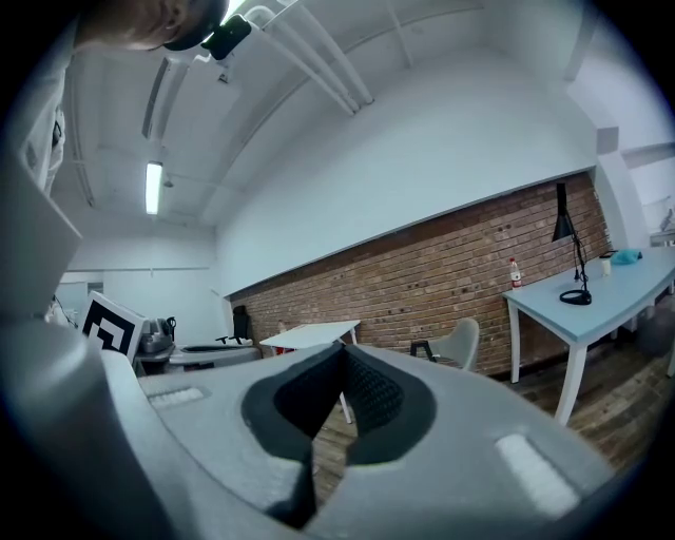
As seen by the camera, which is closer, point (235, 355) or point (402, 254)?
point (235, 355)

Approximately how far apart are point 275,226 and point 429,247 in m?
1.713

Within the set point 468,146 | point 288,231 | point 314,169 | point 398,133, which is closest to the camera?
point 468,146

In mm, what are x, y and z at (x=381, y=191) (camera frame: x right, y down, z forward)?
(330, -598, 1190)

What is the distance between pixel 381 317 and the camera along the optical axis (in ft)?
4.428

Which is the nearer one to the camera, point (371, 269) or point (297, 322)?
point (371, 269)

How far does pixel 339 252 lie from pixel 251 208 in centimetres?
171.7

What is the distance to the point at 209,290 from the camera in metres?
2.909

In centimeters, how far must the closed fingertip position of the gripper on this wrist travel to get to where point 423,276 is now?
124.9

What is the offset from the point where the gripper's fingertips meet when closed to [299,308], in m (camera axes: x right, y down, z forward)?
(-0.497, 0.469, 1.787)

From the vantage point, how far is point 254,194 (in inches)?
86.86

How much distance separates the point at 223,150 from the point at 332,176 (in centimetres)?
173.7

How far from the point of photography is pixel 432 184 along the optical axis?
985 mm

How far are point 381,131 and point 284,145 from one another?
140.3cm

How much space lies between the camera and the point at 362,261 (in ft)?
4.742

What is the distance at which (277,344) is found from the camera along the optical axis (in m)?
1.233

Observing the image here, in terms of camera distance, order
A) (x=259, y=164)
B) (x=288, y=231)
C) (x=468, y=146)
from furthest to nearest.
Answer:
(x=259, y=164) > (x=288, y=231) > (x=468, y=146)

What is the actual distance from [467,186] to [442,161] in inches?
10.23

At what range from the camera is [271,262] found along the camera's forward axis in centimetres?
194.7

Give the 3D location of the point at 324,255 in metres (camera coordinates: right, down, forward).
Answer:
(-0.149, -0.098, 1.501)

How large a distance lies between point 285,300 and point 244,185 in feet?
6.719

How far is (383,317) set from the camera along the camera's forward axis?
4.398 ft

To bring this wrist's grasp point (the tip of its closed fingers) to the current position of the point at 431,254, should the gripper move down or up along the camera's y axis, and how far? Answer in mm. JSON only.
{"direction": "up", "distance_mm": 140}

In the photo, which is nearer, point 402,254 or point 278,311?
point 402,254

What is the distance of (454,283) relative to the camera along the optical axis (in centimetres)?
104.4

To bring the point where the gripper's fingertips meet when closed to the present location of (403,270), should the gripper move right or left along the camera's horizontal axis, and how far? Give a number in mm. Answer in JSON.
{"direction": "right", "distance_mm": 524}

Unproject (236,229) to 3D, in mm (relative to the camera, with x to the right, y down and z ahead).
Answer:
(-1846, -656, 2533)
